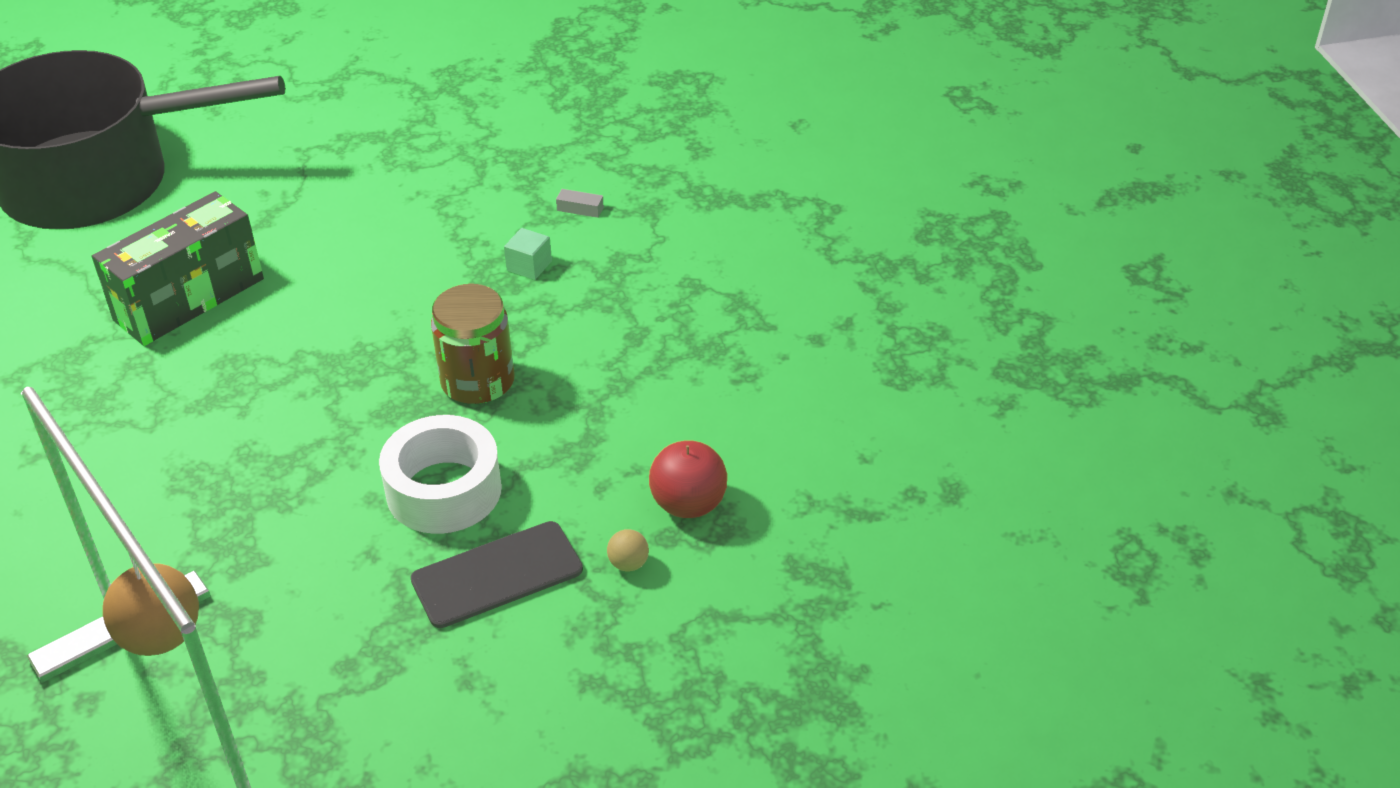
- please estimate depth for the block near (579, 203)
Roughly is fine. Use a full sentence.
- From where the picture was taken, the block near (579, 203) is about 1.9 m away.
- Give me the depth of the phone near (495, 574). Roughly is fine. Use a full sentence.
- The distance from the camera to the phone near (495, 574) is 1.5 m.
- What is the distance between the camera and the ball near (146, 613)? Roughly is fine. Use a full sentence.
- From where the picture was taken, the ball near (146, 613) is about 1.2 m away.
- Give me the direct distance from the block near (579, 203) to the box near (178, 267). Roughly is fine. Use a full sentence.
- Measured in 3D, the distance from the block near (579, 203) to the box near (178, 267) is 0.4 m.
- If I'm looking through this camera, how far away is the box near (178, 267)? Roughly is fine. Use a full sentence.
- The distance from the camera to the box near (178, 267) is 1.8 m.
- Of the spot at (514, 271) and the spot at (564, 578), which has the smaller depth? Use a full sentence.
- Between the spot at (514, 271) and the spot at (564, 578), the lens is nearest to the spot at (564, 578).
